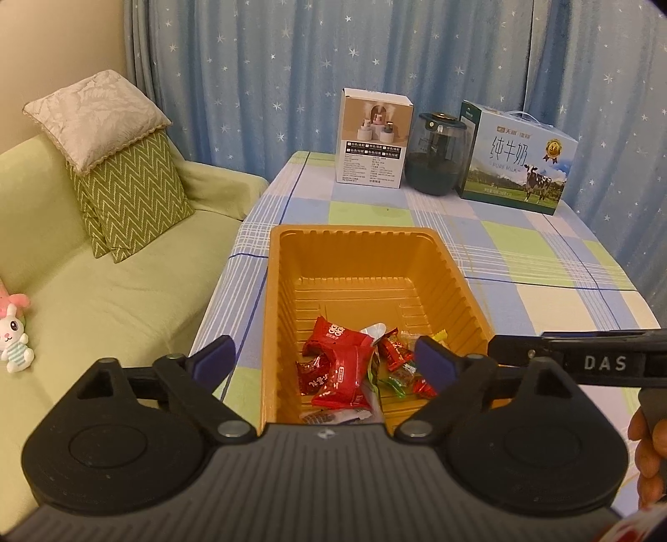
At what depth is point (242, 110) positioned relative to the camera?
104.1 cm

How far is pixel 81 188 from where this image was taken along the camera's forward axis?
0.764 meters

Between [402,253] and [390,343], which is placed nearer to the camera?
[390,343]

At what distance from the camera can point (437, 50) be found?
675 millimetres

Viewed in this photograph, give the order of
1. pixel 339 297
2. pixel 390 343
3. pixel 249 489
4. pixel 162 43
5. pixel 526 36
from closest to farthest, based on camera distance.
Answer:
pixel 249 489 → pixel 390 343 → pixel 339 297 → pixel 526 36 → pixel 162 43

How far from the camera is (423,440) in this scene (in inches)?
2.20

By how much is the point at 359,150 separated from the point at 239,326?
41.3 centimetres

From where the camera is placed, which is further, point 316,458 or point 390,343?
point 390,343

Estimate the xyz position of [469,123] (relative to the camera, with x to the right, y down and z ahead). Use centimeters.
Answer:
(30.3, -29.7, 56.5)

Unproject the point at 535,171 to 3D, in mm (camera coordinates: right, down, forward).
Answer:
(465, -204, 559)

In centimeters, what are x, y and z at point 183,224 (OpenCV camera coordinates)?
(-51.6, -13.9, 103.8)

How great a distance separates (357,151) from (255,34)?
68.3 cm

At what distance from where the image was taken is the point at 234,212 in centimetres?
110.3

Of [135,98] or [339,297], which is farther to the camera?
[135,98]

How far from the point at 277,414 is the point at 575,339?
0.626 feet

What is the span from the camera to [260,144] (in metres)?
1.101

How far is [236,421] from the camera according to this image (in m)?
0.062

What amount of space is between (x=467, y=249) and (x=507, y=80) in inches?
19.69

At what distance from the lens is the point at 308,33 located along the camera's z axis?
2.520 ft

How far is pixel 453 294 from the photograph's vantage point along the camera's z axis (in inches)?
12.64

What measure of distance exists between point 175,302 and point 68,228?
53.5cm

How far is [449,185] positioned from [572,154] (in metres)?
0.331

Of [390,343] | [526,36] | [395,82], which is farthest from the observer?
[395,82]
